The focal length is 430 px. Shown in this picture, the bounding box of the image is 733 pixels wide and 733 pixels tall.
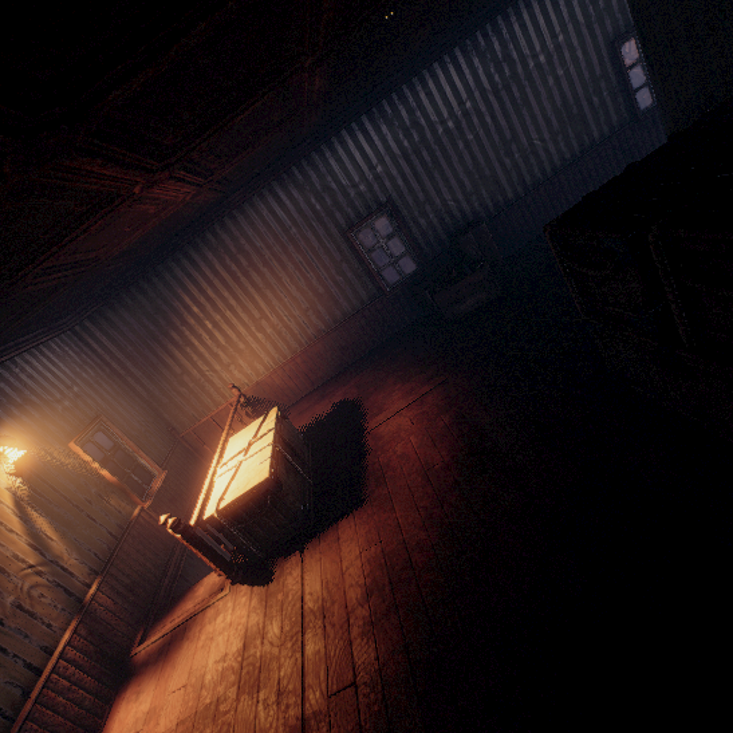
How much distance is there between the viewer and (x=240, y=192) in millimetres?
7928

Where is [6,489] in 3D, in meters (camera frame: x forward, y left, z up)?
(5.33, 4.43, -1.53)

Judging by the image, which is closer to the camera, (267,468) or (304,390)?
(267,468)

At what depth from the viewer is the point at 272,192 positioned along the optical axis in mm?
8081

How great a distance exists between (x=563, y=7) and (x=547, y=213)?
11.3 feet

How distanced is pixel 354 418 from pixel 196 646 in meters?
3.66

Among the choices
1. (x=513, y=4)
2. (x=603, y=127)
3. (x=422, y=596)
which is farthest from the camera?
(x=603, y=127)

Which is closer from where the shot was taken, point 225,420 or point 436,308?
point 436,308

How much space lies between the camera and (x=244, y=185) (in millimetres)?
7862

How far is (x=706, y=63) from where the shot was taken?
4.07m

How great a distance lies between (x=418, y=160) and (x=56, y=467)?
788cm

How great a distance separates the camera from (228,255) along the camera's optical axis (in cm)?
832

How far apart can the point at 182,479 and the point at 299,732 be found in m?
6.13

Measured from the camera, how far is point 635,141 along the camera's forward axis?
864 cm

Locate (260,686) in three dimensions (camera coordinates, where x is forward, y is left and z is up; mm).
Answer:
(3798, 954, -2891)

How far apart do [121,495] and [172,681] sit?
3273mm

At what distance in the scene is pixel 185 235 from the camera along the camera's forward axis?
806 cm

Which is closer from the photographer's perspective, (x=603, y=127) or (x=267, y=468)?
(x=267, y=468)

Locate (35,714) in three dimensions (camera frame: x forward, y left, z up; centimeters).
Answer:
(414, 321, -339)

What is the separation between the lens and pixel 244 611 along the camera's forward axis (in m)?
4.76

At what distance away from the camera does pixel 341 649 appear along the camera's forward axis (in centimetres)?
362

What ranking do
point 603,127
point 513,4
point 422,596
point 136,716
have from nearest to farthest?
point 422,596 → point 136,716 → point 513,4 → point 603,127

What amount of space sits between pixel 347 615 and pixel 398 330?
6232 millimetres
